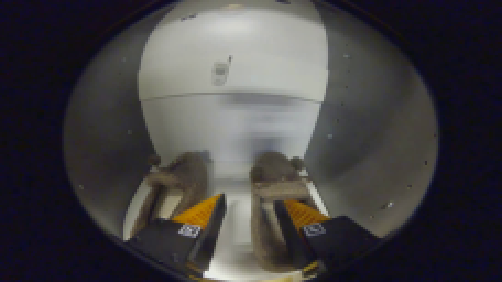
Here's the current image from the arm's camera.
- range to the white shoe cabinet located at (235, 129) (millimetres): 221
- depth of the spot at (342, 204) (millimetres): 127
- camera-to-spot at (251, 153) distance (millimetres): 255
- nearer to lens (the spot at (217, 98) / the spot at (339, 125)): spot at (339, 125)
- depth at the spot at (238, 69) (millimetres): 158
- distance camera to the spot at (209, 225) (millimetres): 70
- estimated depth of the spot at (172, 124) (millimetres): 200
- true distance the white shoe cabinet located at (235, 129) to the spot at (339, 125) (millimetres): 170
